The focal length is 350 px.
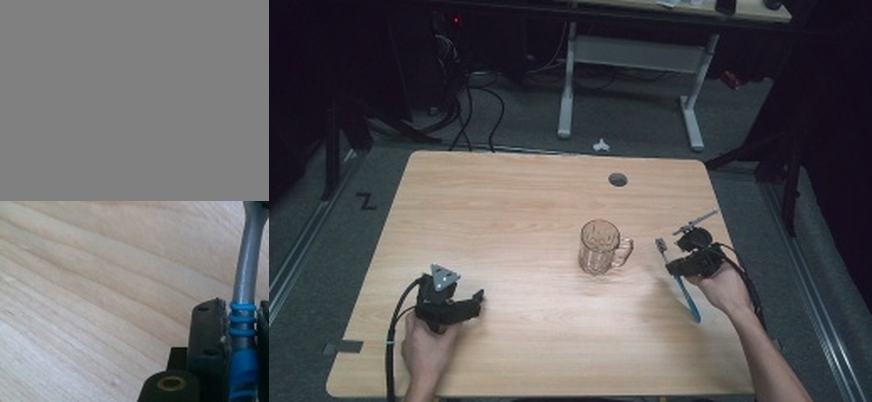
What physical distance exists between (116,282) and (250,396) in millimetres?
82

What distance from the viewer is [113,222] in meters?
0.157

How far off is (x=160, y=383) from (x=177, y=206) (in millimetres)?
98

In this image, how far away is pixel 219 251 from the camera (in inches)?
5.68

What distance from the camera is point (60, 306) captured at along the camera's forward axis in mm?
158

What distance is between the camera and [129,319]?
0.492ft

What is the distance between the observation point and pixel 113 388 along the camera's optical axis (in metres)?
0.148

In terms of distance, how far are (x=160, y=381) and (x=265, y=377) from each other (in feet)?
0.097

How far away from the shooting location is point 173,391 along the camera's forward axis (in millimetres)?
70

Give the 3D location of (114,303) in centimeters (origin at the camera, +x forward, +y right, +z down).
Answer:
(15.2, -0.7, 0.1)

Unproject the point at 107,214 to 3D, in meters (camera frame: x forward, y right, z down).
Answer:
(0.158, -0.011, -0.037)

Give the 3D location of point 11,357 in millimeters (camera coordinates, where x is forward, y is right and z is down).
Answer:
(160, -50, 24)

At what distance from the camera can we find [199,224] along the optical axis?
14.8 cm

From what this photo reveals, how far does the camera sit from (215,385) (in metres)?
0.076

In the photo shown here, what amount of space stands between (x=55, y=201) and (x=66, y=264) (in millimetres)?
29

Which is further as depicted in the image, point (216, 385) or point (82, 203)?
point (82, 203)

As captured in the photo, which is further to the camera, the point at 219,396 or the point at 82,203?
the point at 82,203

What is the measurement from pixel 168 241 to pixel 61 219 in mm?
48

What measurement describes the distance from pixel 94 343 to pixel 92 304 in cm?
1.6

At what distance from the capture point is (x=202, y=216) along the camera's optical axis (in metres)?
0.148
